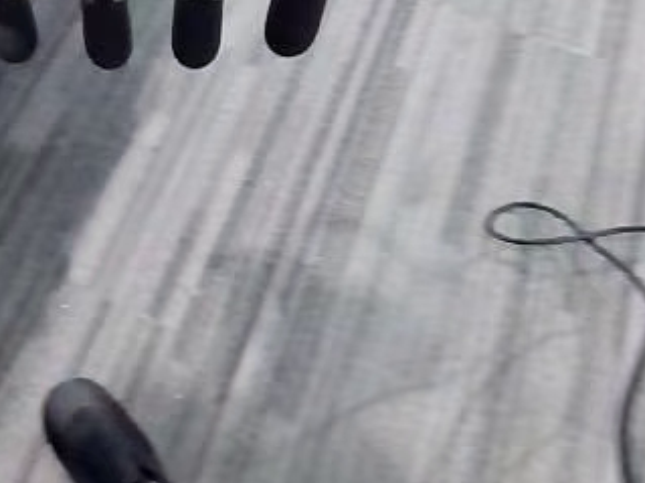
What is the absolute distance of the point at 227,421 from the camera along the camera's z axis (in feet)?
1.924

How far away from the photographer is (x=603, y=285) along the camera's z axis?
0.710 meters

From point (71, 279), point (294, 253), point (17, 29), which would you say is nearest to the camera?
point (17, 29)

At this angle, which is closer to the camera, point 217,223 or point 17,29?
point 17,29

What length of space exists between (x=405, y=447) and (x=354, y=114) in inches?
13.26

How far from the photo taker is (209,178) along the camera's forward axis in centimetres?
64.5

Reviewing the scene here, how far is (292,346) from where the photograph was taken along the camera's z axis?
0.617m

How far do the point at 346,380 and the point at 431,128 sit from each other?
0.288 meters

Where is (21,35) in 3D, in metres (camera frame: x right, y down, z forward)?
(-0.086, -0.060, 0.167)

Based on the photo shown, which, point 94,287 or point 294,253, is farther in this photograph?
point 294,253

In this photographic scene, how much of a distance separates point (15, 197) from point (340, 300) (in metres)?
0.342

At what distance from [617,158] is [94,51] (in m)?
0.690

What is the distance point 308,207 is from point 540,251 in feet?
0.777

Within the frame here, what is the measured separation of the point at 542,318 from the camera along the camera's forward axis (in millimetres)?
684

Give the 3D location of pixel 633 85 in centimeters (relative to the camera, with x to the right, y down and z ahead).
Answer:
(34.2, -17.9, 79.5)

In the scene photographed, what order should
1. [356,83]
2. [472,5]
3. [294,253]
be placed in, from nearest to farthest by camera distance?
[294,253] < [356,83] < [472,5]

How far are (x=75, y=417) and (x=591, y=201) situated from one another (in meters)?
0.562

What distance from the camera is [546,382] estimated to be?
66.5 centimetres

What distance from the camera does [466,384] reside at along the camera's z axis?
2.119ft

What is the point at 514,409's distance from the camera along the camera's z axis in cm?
65.0

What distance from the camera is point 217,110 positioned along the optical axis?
26.33 inches

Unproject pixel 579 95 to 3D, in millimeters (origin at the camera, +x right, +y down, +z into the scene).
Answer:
(279, -166, 775)
